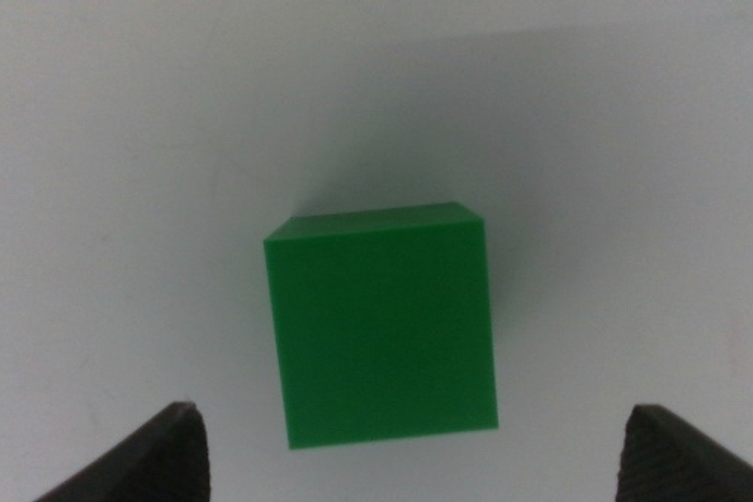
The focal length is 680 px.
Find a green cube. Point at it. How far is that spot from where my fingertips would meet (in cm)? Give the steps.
Where the fingertips would meet: pixel (411, 458), depth ≈ 11.9 cm
Green cube: pixel (377, 272), depth ≈ 14.8 cm
Forward = object depth - fingertip depth = 14.8 - 11.9 = 2.9 cm
Right of the fingertips ≈ -0.6 cm
Down from the fingertips ≈ -3.3 cm
Distance = √(forward² + right² + down²) = √(2.9² + (-0.6)² + (-3.3)²) = 4.4 cm
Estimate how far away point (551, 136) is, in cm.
19.6
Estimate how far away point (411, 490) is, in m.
0.212
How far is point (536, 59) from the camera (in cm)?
19.3
